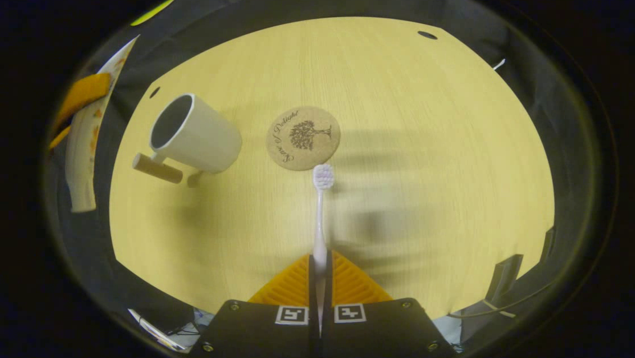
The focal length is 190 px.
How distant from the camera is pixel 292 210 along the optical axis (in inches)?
7.49

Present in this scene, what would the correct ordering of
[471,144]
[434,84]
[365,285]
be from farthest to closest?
[434,84]
[471,144]
[365,285]

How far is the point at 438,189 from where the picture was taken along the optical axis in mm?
173

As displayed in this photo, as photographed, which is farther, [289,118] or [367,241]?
[289,118]

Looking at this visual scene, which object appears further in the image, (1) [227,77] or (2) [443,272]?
(1) [227,77]

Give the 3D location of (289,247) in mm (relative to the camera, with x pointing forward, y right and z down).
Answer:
(179, -29, 79)

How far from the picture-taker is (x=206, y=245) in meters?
0.194

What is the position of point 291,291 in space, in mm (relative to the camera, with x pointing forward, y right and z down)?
(89, -15, 72)

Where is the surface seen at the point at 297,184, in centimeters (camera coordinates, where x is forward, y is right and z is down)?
(19.7, -2.1, 0.6)

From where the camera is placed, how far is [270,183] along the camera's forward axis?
20.2cm

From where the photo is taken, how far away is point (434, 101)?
20.4cm

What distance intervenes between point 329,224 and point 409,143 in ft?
0.445

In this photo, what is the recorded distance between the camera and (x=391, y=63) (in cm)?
23.9

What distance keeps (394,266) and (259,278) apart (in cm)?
14.6

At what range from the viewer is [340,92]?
228mm

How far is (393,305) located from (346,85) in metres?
0.271

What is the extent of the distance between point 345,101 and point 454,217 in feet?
0.664

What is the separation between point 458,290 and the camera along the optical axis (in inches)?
5.24

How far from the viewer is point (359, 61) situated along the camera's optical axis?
9.83 inches

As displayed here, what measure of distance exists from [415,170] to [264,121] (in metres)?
0.194

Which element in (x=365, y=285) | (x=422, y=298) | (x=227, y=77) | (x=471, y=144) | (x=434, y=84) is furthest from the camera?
(x=227, y=77)

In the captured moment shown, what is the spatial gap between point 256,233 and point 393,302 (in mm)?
160

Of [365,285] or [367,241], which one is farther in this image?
[367,241]
